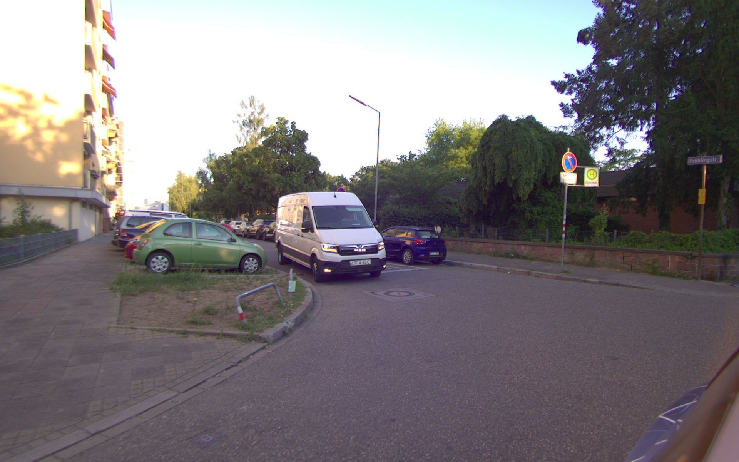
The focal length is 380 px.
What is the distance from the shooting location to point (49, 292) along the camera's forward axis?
693cm

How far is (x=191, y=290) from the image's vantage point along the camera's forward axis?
783 cm

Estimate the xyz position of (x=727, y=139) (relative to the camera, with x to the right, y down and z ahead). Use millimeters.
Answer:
(13902, -3216, 14628)

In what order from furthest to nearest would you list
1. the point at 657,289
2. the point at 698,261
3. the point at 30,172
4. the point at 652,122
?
the point at 30,172, the point at 652,122, the point at 698,261, the point at 657,289

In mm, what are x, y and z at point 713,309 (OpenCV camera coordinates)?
(6242, 1427, 6831)

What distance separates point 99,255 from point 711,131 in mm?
23183

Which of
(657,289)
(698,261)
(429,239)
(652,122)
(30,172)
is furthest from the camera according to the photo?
(30,172)

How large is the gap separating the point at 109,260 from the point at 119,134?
4787 cm

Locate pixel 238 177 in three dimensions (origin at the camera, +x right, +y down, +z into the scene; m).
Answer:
(-13.85, -5.16, 41.86)

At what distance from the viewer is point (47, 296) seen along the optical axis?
6695 millimetres

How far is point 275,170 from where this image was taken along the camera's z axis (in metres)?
44.3

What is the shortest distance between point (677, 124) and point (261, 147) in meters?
38.0

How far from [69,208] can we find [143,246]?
51.9 ft

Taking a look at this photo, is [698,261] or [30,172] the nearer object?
[698,261]

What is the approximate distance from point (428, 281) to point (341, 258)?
2.34 metres

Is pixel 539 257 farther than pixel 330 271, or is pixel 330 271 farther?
pixel 539 257

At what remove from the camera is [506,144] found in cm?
1492

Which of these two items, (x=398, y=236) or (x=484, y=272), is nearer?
(x=484, y=272)

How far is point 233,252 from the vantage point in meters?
11.1

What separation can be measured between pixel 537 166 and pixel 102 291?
1423 centimetres

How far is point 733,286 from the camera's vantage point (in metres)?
9.72

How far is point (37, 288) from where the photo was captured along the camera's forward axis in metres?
7.27

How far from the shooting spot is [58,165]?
21188 millimetres
